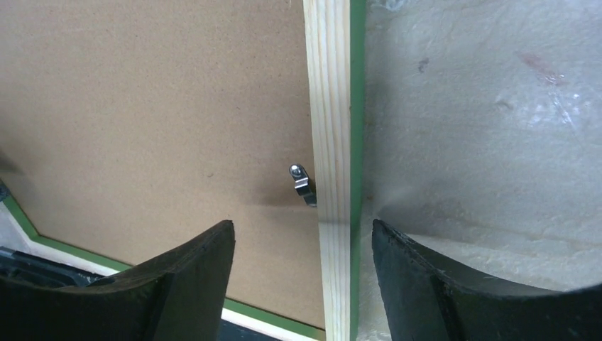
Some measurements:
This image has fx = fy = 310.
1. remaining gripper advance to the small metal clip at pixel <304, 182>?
The small metal clip at pixel <304, 182>: 16 millimetres.
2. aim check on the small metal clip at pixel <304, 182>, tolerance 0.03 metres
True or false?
True.
